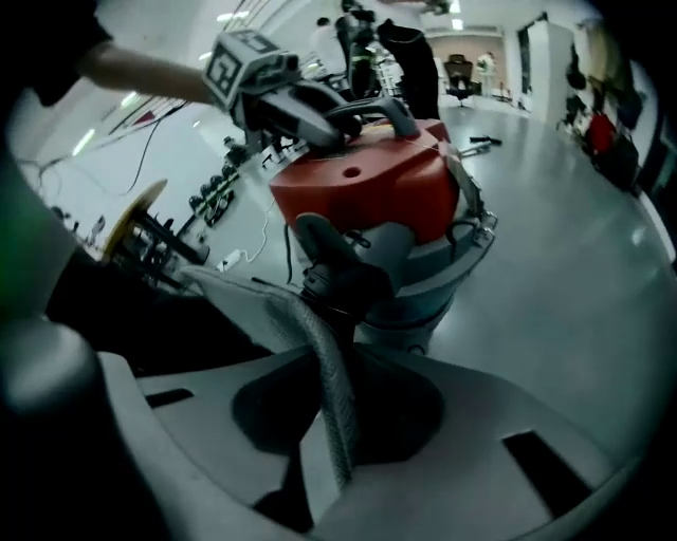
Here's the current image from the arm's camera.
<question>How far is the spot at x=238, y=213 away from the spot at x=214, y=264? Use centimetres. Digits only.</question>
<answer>68.3</answer>
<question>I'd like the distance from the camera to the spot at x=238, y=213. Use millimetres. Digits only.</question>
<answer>1505</answer>
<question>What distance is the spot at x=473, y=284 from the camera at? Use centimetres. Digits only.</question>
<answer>42.0</answer>
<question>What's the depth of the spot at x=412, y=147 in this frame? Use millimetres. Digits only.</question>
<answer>113</answer>
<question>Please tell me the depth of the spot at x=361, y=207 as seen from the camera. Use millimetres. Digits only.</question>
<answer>117</answer>
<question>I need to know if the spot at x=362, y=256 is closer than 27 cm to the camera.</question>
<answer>Yes</answer>
